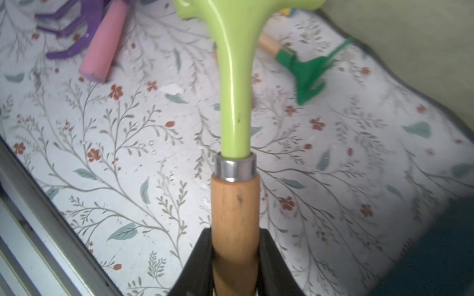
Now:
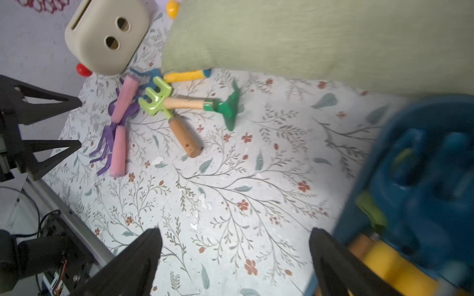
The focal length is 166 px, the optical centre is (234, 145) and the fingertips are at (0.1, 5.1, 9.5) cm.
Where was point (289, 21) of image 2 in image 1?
out of view
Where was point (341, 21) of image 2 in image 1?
out of view
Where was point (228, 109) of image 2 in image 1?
[307, 76]
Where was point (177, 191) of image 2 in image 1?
[195, 147]
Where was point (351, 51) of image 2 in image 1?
out of view
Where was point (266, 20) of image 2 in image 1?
out of view
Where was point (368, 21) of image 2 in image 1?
out of view
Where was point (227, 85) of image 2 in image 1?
[311, 44]
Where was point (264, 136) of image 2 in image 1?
[340, 133]
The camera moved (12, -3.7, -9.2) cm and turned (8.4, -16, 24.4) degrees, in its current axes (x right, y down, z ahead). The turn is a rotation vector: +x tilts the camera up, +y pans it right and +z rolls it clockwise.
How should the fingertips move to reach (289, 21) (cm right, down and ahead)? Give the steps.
Same point in image 1: out of view, so can't triangulate
Depth by eye ≈ 16.3 cm
Right of the camera ≈ 5.3 cm
Down from the camera ≈ -11.4 cm
Offset = (right, down, depth) - fingertips = (5.3, -11.4, 16.3) - (0.1, 5.1, 9.5) = (5.2, -16.5, 6.8) cm
Between the fingers? no
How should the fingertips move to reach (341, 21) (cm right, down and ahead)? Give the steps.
Same point in image 1: out of view, so can't triangulate
Depth by eye ≈ 14.5 cm
Right of the camera ≈ 9.4 cm
Down from the camera ≈ -10.1 cm
Offset = (right, down, depth) - fingertips = (9.4, -10.1, 14.5) - (0.1, 5.1, 9.5) = (9.3, -15.2, 5.0) cm
Between the fingers? no
